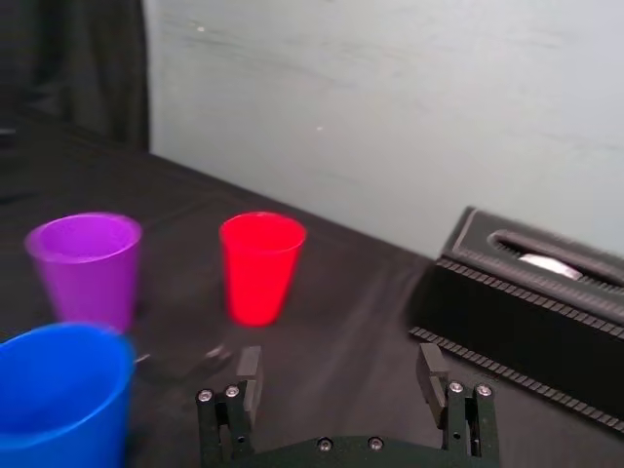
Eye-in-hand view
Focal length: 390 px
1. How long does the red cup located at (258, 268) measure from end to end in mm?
95 millimeters.
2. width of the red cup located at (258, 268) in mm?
56 millimeters.
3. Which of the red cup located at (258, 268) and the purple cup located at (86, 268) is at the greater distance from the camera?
The red cup.
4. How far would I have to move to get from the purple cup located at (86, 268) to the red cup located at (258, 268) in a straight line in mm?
112 millimeters.
